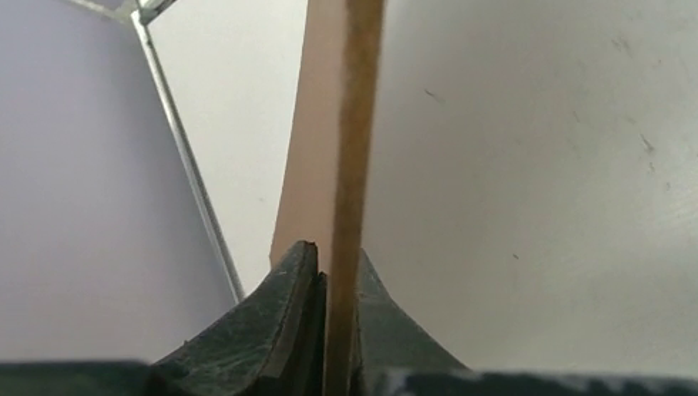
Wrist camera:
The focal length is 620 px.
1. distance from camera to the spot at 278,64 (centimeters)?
45.7
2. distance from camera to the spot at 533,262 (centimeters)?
36.2
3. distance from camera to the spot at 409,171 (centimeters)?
40.3
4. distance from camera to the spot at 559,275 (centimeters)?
35.5
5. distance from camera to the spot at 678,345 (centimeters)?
32.4
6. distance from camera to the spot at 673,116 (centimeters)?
33.0
